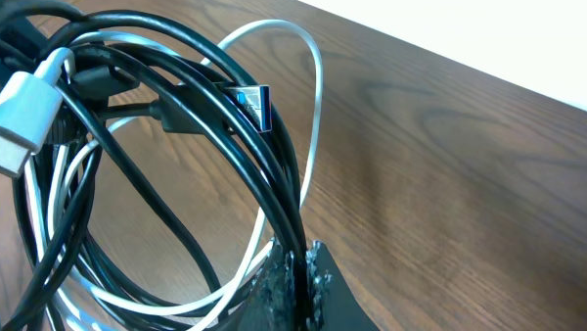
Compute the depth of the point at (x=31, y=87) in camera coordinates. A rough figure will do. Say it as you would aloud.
eleven centimetres
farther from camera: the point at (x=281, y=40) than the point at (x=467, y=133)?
yes
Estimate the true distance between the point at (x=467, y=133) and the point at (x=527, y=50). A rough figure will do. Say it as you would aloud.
eleven centimetres
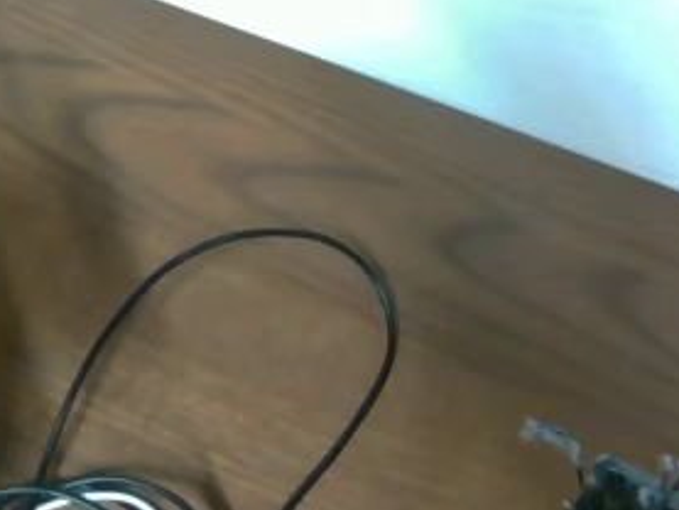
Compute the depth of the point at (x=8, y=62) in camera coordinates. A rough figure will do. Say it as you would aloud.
forty-nine centimetres
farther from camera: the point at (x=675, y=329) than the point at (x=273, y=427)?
yes
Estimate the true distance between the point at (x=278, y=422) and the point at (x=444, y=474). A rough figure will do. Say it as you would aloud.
nine centimetres
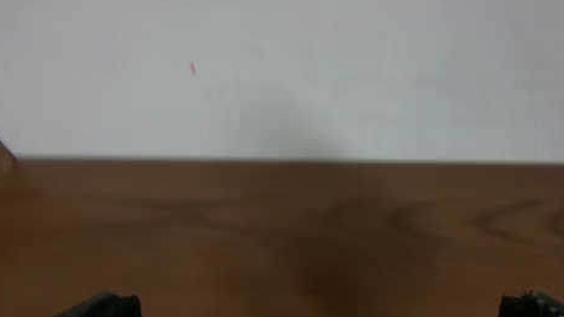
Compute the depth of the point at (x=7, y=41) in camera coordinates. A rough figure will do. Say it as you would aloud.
fifty-two centimetres
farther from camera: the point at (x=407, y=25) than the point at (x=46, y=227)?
no
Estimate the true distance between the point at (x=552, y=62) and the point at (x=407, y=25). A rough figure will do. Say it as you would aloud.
eighteen centimetres
